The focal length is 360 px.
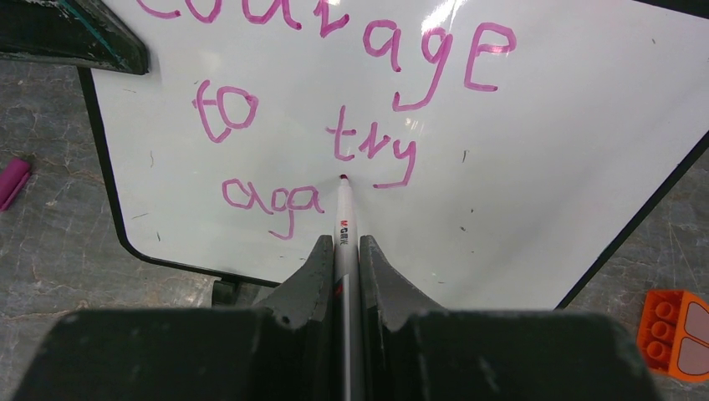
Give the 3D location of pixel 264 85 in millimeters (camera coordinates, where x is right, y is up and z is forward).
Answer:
(-41, 55, 169)

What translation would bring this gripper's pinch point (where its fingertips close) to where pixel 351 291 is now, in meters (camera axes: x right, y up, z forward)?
(0.001, -0.010, -0.039)

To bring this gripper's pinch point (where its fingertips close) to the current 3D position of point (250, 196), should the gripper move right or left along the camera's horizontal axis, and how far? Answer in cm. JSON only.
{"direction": "left", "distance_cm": 5.7}

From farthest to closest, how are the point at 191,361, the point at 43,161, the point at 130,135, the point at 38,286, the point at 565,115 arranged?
the point at 43,161 → the point at 38,286 → the point at 130,135 → the point at 565,115 → the point at 191,361

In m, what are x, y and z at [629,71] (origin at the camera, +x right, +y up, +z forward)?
(0.119, 0.056, 0.153)

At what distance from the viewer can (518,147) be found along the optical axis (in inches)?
6.92

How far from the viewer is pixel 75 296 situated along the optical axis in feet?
0.826

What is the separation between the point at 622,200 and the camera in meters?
0.188

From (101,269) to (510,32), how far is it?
295mm

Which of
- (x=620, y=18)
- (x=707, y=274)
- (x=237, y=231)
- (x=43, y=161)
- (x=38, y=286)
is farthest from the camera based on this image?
(x=707, y=274)

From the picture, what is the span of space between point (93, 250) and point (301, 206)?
17.2 centimetres

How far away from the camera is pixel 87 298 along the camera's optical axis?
0.827 ft

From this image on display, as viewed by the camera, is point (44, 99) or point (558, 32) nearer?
point (558, 32)

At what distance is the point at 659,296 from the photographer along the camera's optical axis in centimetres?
28.9

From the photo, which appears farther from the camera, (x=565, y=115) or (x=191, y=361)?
(x=565, y=115)

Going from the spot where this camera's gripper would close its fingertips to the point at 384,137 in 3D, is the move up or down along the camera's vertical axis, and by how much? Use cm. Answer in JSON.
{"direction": "up", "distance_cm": 4.9}

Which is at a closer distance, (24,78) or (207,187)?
(207,187)

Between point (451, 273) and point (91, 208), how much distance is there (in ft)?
0.866

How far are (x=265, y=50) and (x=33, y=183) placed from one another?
9.20 inches

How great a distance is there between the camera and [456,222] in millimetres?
204

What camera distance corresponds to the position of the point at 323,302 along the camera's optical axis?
3.30 inches

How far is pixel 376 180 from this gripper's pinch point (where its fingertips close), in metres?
0.053

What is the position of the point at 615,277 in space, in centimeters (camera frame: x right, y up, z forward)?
(21.9, -6.3, 29.8)

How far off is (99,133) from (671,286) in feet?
1.412

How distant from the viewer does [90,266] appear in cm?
25.8

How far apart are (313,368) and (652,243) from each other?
0.362m

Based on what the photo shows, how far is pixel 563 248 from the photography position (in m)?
0.208
